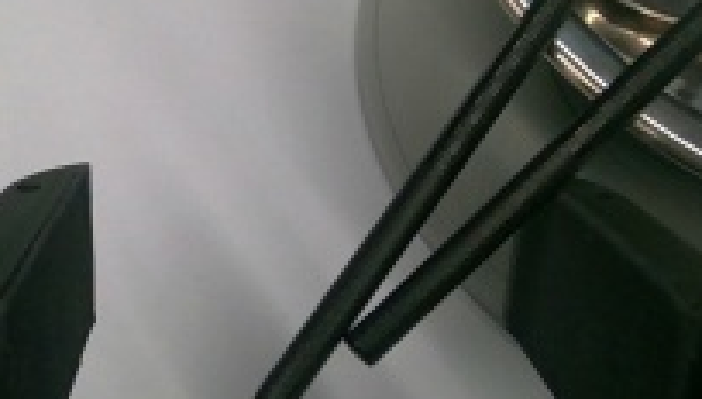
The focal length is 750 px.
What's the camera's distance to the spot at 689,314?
0.072 m, roughly.

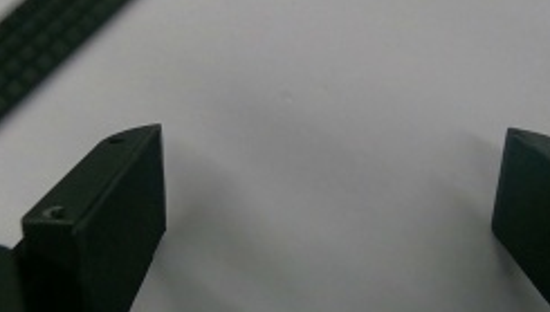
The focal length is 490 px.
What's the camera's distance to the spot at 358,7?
0.133 m, roughly.

